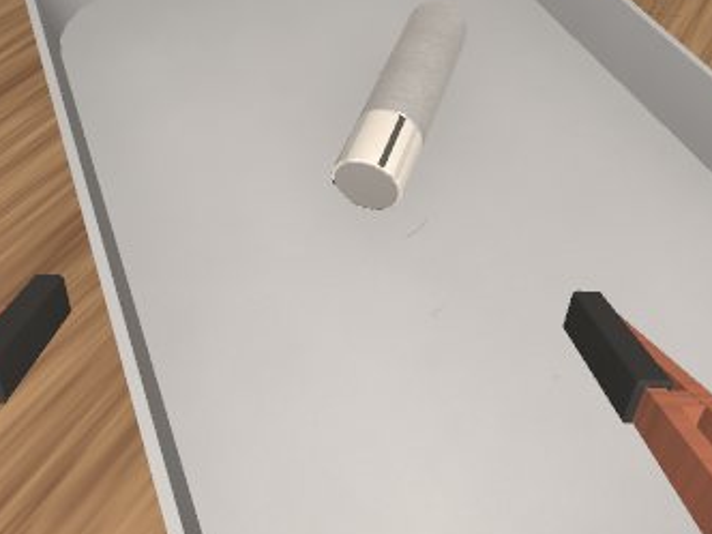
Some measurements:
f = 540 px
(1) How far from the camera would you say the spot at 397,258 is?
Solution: 13.3 cm
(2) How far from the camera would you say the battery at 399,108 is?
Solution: 13.2 cm
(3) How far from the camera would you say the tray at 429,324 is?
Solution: 12.5 cm
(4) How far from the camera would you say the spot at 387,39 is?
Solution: 17.2 cm
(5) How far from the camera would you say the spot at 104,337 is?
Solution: 12.0 cm
